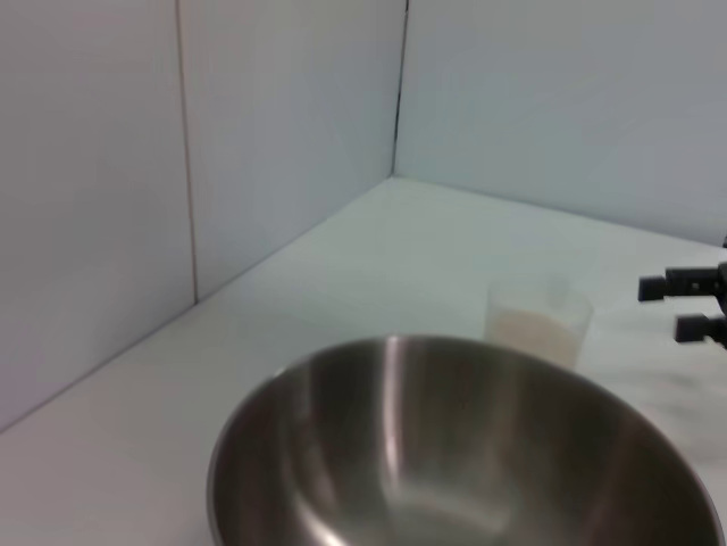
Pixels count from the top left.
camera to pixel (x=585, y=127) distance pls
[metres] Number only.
0.77
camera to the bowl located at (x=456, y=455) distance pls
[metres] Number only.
0.41
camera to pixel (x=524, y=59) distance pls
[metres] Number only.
0.76
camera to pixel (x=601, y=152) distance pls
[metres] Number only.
0.77
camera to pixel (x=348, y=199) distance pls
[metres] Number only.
0.80
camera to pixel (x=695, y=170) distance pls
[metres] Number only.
0.74
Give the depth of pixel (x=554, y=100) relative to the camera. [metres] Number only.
0.77
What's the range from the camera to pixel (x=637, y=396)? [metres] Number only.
0.51
